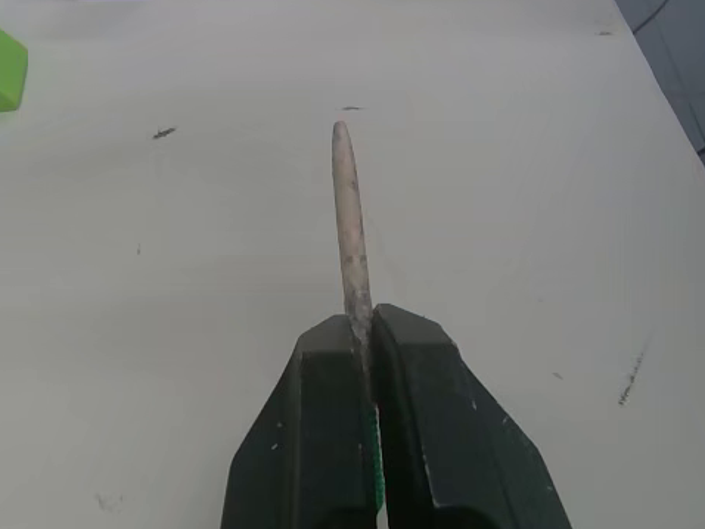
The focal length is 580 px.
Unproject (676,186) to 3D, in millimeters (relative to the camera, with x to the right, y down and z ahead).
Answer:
(94, -23, 176)

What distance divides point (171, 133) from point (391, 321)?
0.127m

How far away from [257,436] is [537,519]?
32 millimetres

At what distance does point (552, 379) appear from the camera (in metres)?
0.143

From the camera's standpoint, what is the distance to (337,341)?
0.083 m

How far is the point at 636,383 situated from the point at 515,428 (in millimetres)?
88

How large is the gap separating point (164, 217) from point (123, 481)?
0.247 feet

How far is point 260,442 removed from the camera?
2.68 inches

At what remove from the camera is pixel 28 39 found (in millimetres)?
213

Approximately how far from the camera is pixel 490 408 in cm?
7.2

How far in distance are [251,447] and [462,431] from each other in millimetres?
25

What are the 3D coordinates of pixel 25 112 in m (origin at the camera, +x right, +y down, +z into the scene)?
(-0.113, -0.053, 0.193)

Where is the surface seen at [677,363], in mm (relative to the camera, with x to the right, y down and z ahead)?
(79, 24, 146)

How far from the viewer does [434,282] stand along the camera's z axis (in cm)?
15.6

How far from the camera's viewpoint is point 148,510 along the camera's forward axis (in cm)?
12.3

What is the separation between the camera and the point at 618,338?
0.489 feet

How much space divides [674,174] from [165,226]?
0.151 m

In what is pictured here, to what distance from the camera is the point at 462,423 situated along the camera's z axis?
69mm
